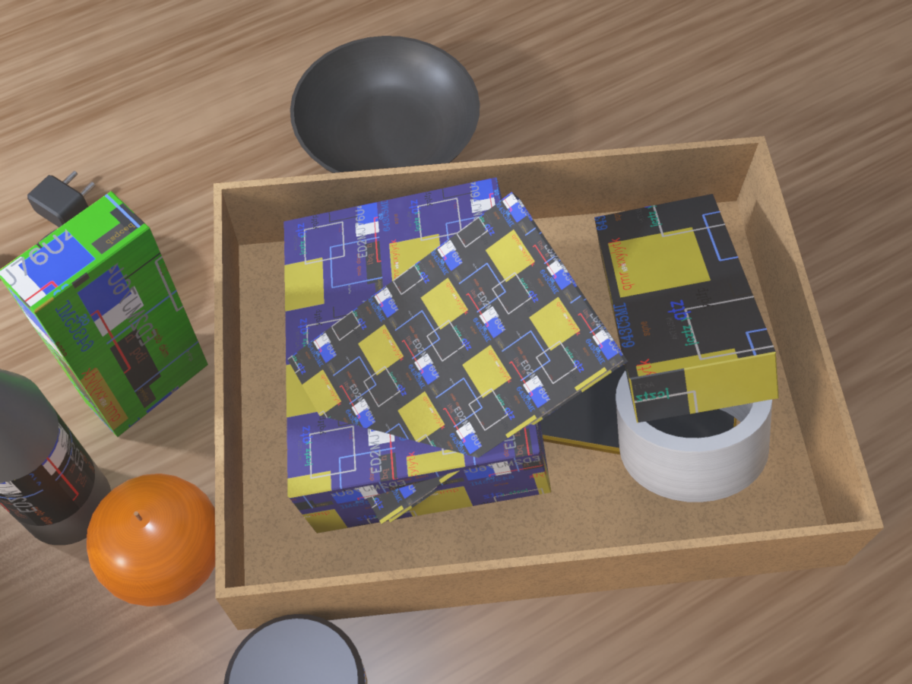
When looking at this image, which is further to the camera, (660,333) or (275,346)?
(275,346)

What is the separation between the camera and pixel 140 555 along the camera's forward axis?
660 millimetres

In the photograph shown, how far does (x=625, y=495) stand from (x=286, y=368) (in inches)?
9.58

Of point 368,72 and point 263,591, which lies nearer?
point 263,591

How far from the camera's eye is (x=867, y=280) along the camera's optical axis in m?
0.837

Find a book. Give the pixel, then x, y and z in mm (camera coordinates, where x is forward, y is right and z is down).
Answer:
(461,346), at (669, 3, 3)

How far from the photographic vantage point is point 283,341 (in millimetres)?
808

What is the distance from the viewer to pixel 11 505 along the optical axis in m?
0.670

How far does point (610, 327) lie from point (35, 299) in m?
0.400

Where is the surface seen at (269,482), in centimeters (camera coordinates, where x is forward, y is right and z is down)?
(75.5, -12.7, 9.6)

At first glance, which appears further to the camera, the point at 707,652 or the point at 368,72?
the point at 368,72

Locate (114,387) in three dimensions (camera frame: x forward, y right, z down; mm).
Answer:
(730, -225, 30)

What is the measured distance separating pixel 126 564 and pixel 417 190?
0.333 m

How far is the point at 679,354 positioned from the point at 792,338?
141 mm

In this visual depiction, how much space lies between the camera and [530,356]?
2.144 ft

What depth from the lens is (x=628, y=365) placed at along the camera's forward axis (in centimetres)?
67.8

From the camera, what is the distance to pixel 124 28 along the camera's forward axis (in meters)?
0.958

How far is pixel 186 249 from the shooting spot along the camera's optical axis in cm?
84.9
